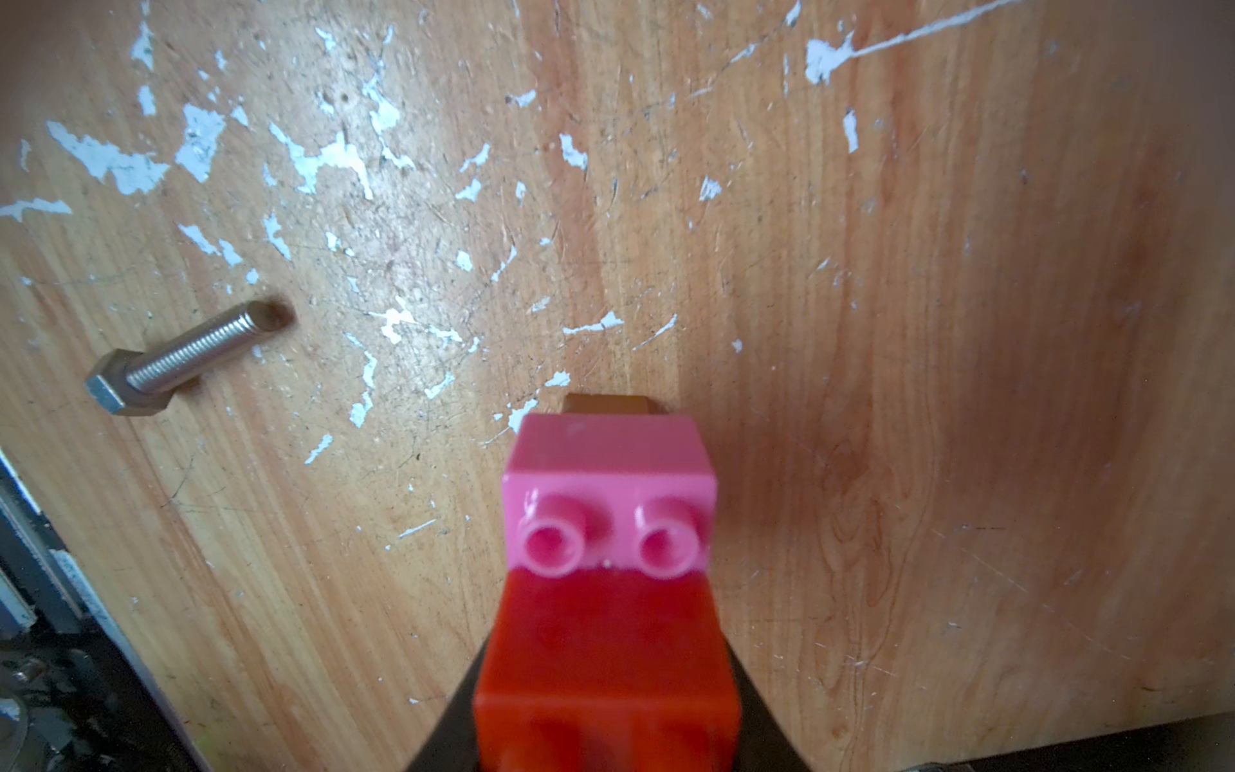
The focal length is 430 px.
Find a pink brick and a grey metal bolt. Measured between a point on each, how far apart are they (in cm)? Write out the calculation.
Pink brick: at (606, 480), depth ≈ 6.8 cm
Grey metal bolt: at (130, 381), depth ≈ 15.6 cm
Gap across the image ≈ 17.3 cm
Depth gap = 15.6 - 6.8 = 8.8 cm
Total distance = sqrt(gap across the image^2 + depth gap^2) = sqrt(17.3^2 + 8.8^2) = 19.4 cm
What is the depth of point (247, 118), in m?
0.139
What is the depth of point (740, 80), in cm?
12.8
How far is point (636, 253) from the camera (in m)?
0.147
